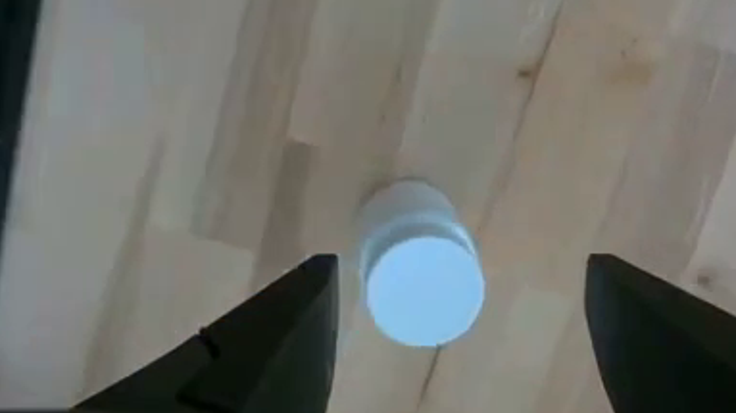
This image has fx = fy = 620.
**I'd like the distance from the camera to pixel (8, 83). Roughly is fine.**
24 centimeters

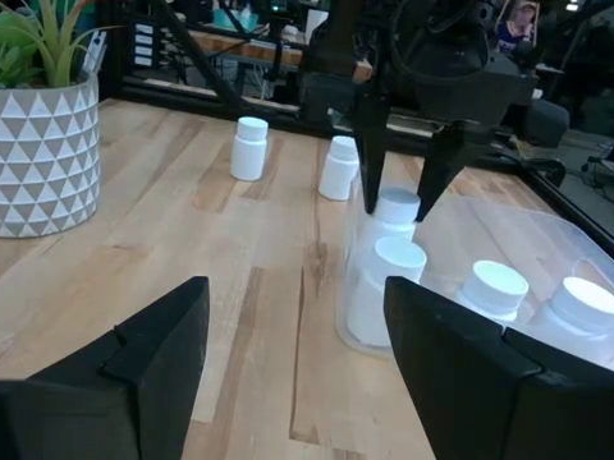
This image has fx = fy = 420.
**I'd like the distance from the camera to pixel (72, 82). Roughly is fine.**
33 centimeters

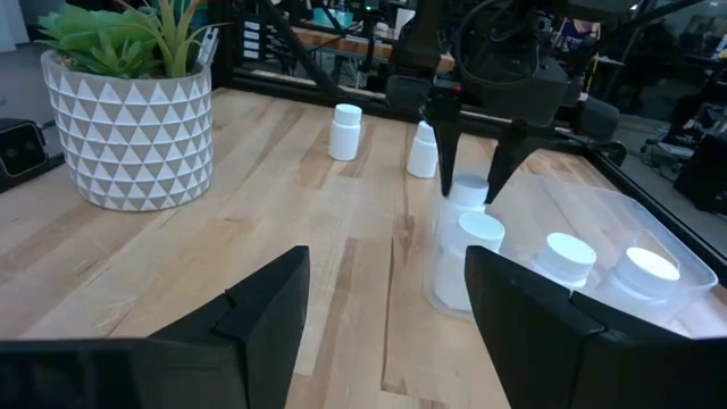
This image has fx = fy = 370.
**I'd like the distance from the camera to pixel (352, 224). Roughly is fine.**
39 centimeters

